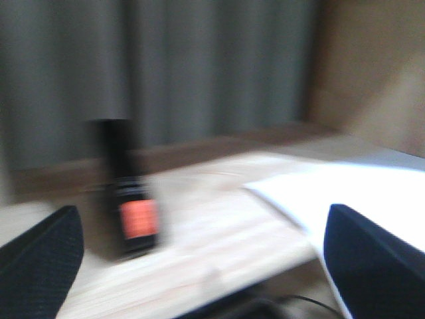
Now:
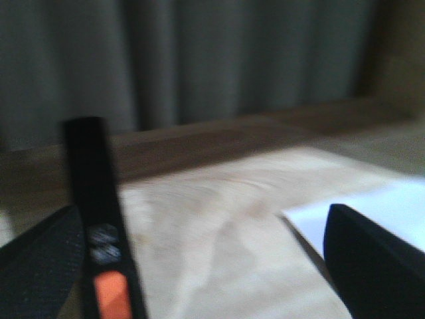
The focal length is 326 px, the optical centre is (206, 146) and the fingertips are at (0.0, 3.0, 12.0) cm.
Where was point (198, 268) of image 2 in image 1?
[190, 218]
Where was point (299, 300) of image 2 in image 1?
[259, 228]
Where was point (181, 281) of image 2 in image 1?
[181, 224]
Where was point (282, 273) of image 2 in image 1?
[247, 216]
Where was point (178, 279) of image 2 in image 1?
[178, 224]
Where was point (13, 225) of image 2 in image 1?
[53, 206]
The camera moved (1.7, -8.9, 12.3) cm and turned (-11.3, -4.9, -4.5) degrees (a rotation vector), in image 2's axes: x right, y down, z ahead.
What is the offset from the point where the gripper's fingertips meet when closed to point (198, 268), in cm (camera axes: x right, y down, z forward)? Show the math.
Same point in image 1: (190, 218)
Lens distortion: small
Without the rotation = (190, 218) rotated by (11.3, 4.9, 4.5) degrees = (215, 152)
Parallax in y = 152 - 268 = -116 px
Pixels from centre = 152 - 146 = 6 px
Depth = (focal length * move down - pixels from centre * move ahead) / parallax = (326 * (-8.9) - 6 * 12.3) / (-116) = (-2901.4 - 73.8) / (-116) = -2975.2 / (-116) = 25.6 cm
Right of the camera = (x - centre x) * depth / focal length = (198 - 206) * 25.6 / 326 = -0.6 cm
Down from the camera = (y - centre y) * depth / focal length = (268 - 146) * 25.6 / 326 = 9.6 cm
From the fingertips = (right, down, depth) - fingertips = (-0.6, 9.6, 25.6) - (0.0, 3.0, 12.0) = (-0.6, 6.6, 13.6) cm
Between the fingers? no
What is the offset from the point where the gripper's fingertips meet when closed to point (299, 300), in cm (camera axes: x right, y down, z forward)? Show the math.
Same point in image 1: (259, 228)
Lens distortion: small
Without the rotation = (259, 228) rotated by (11.3, 4.9, 4.5) degrees = (282, 168)
Parallax in y = 168 - 300 = -132 px
Pixels from centre = 168 - 146 = 22 px
Depth = (focal length * move down - pixels from centre * move ahead) / parallax = (326 * (-8.9) - 22 * 12.3) / (-132) = (-2901.4 - 270.6) / (-132) = -3172 / (-132) = 24.0 cm
Right of the camera = (x - centre x) * depth / focal length = (299 - 206) * 24.0 / 326 = 6.8 cm
Down from the camera = (y - centre y) * depth / focal length = (300 - 146) * 24.0 / 326 = 11.3 cm
From the fingertips = (right, down, depth) - fingertips = (6.8, 11.3, 24.0) - (0.0, 3.0, 12.0) = (6.8, 8.3, 12.0) cm
Between the fingers? no
